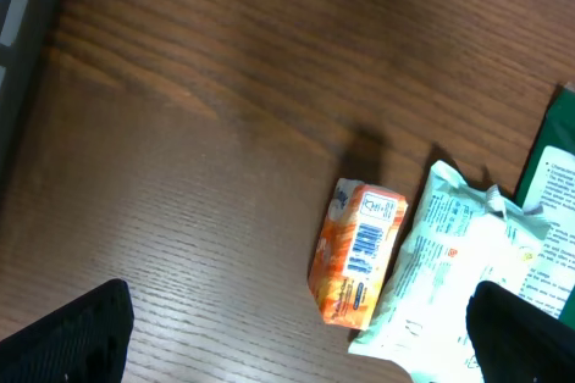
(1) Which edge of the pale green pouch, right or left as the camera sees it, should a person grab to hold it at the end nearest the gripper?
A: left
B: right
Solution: A
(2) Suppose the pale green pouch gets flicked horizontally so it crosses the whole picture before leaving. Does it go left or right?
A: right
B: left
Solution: B
